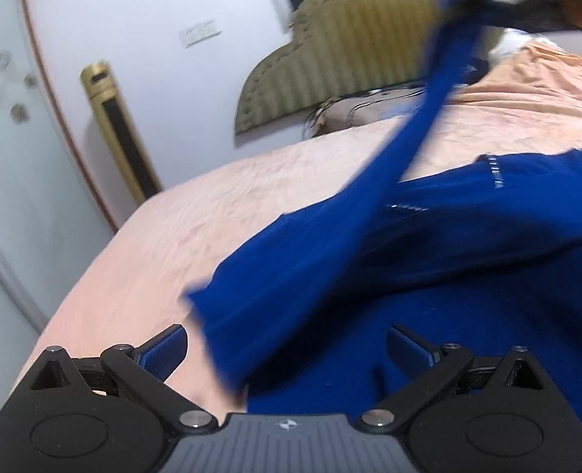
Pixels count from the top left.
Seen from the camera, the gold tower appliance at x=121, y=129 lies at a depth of 1006 millimeters.
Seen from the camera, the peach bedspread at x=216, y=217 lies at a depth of 441 millimeters.
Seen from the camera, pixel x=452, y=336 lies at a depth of 159 millimeters.
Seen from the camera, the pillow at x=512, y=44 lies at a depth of 615 millimeters.
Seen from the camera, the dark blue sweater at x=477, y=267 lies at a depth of 196 millimeters.
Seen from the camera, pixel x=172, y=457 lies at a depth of 44 millimeters.
